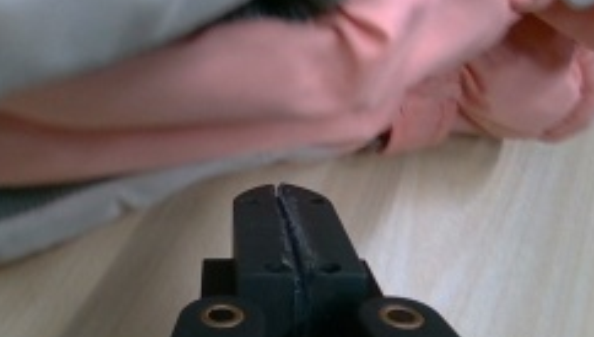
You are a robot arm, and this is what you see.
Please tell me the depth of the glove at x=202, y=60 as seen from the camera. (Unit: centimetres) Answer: 10.0
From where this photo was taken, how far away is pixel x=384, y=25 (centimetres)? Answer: 11.0
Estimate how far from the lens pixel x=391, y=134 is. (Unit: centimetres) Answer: 15.3
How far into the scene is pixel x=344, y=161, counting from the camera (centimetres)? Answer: 16.4
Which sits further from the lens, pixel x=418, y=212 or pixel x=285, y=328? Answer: pixel x=418, y=212
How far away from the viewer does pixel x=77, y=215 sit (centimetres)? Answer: 11.7
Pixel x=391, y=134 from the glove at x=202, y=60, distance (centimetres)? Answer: 7.0
